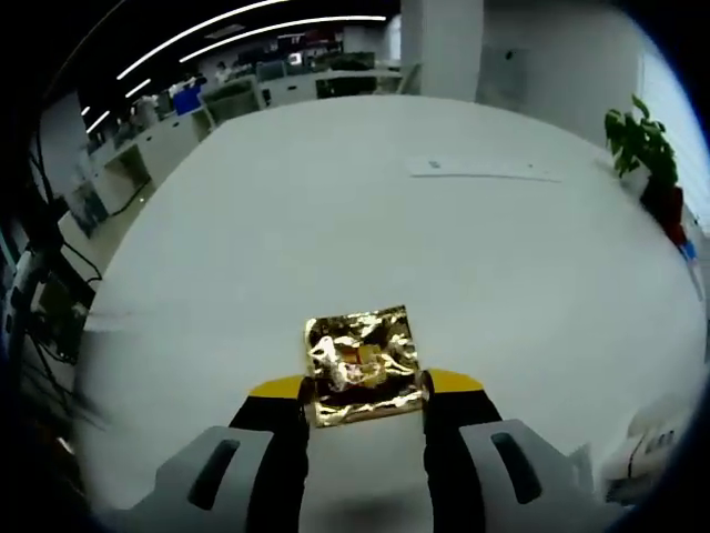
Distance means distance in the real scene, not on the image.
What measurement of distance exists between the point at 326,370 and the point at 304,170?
250mm

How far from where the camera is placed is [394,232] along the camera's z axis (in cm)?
19.9

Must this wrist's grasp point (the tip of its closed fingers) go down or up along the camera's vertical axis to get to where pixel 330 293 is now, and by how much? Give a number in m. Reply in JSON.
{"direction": "up", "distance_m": 0.030}

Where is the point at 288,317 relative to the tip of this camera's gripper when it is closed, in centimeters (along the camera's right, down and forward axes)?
(-4.5, -1.5, 2.7)

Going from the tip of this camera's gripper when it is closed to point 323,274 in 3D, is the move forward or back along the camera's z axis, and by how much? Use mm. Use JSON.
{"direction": "forward", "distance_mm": 49}

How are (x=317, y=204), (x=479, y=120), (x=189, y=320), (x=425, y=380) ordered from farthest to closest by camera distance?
(x=479, y=120)
(x=317, y=204)
(x=189, y=320)
(x=425, y=380)

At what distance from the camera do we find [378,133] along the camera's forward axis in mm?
366

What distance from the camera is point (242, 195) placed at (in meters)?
0.254

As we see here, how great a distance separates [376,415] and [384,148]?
334 mm

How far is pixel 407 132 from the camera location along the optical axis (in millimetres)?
371

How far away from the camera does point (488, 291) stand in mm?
157

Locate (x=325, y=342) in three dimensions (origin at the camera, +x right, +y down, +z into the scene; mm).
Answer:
(-19, 43, 125)

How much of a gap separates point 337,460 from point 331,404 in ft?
0.111

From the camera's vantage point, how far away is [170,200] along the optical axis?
27.7 cm

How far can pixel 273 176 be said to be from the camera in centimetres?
28.0

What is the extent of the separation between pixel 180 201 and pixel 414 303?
35.1 cm

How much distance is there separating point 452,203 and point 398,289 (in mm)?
123

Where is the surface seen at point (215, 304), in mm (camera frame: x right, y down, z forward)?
(-112, 31, 157)

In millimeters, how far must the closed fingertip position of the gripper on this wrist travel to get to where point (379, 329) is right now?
20

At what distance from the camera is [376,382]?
0.111 m

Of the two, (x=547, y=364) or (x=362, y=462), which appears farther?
(x=547, y=364)

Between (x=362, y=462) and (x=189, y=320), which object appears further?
(x=189, y=320)

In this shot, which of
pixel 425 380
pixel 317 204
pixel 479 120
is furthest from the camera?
pixel 479 120

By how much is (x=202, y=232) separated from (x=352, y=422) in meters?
0.234

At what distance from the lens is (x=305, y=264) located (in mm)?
180

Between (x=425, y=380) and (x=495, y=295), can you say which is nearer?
(x=425, y=380)

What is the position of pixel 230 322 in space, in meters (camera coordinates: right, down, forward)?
(-0.093, 0.042, 0.148)
